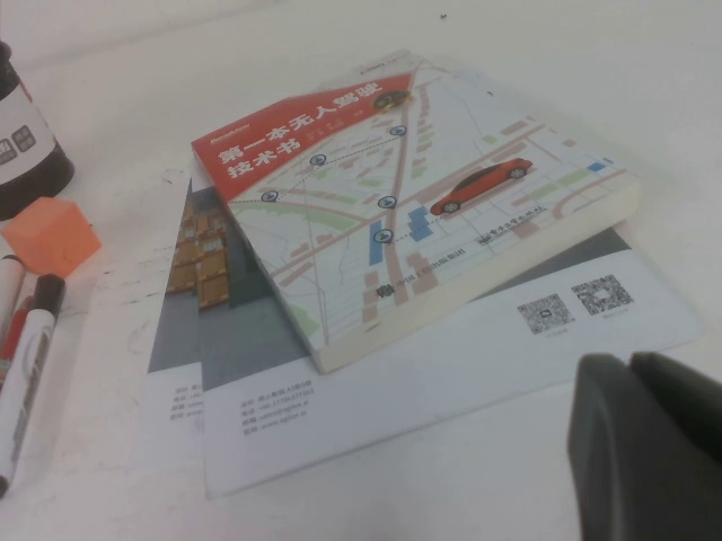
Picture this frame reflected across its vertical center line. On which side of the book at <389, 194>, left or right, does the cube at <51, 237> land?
Right
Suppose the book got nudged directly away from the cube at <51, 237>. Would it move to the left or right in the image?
Right
